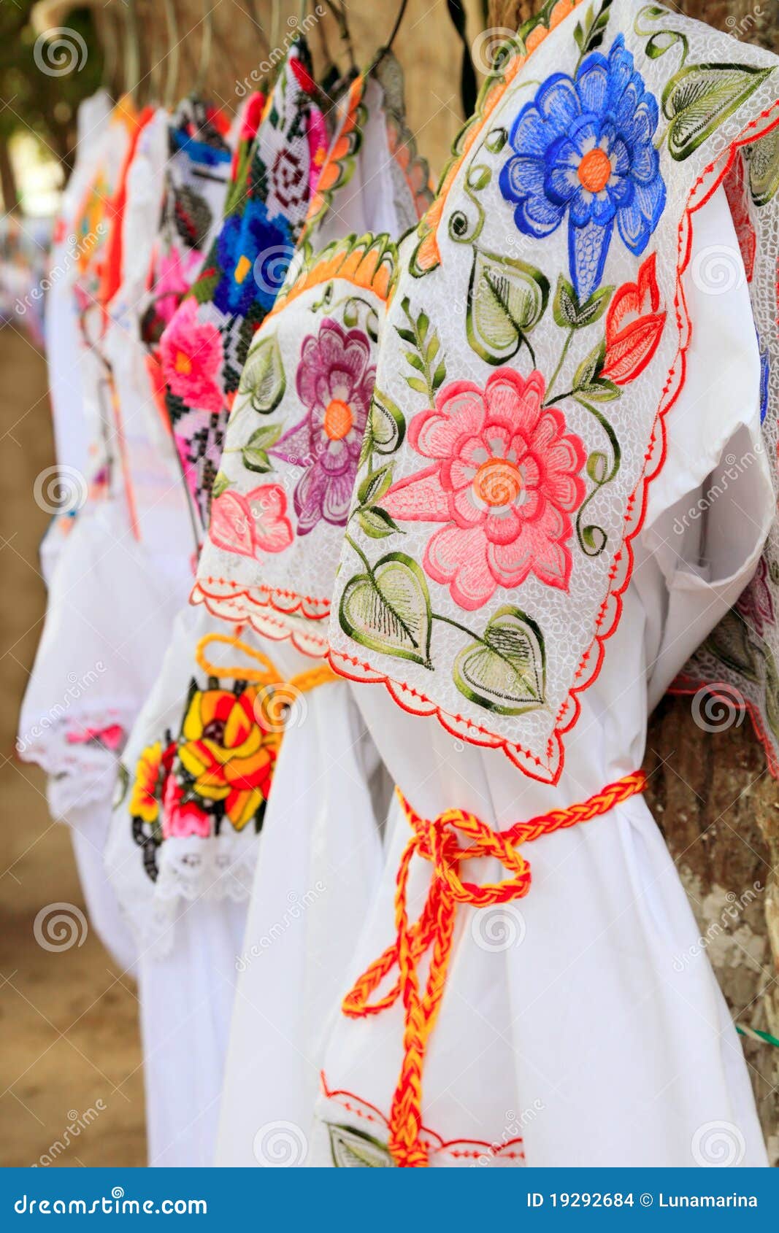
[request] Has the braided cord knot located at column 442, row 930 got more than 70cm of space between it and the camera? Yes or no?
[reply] Yes
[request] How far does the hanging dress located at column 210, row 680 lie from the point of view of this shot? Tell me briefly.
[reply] Depth: 140.5cm.
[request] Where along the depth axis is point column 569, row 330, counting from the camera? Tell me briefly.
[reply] 96.9cm from the camera.
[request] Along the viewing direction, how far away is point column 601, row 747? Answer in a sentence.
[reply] I'd say 102.7cm.
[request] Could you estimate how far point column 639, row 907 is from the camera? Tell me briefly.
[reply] Roughly 100.7cm.
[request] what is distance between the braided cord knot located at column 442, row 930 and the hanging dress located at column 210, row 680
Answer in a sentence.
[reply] It's about 40.3cm.
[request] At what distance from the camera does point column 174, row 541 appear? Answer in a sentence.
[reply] Point column 174, row 541 sits about 167.4cm away.
